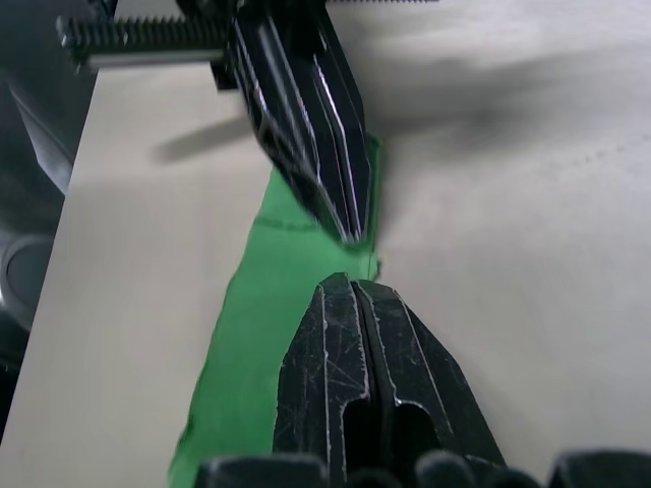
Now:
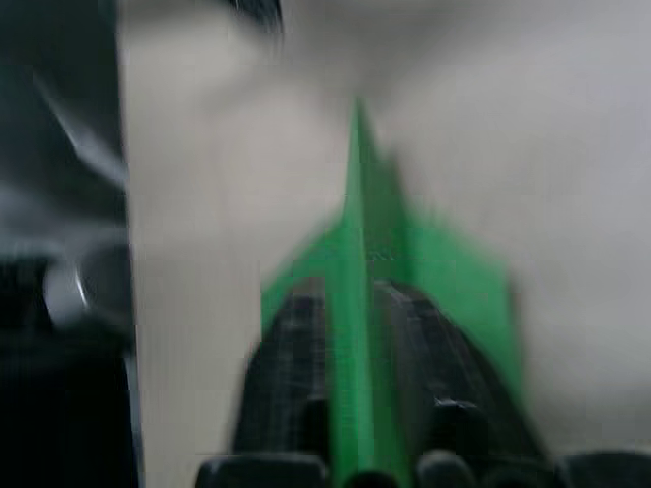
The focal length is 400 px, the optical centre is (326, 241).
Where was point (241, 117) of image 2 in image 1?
hidden
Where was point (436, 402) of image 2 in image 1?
on the gripper
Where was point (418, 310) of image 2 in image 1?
on the gripper
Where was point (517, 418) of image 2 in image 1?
on the gripper
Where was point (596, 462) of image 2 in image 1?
on the gripper
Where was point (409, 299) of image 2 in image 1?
on the gripper
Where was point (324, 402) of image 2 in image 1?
on the gripper
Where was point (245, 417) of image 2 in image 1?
on the gripper
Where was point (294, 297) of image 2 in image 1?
on the gripper
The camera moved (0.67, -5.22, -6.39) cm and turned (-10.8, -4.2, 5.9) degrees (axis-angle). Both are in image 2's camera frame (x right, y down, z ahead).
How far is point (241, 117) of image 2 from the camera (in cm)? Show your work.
Same point in image 1: hidden, so can't triangulate
Estimated depth ≈ 20.9 cm
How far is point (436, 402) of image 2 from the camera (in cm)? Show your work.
Same point in image 1: it moves with the camera, so can't triangulate
Estimated depth ≈ 6.1 cm
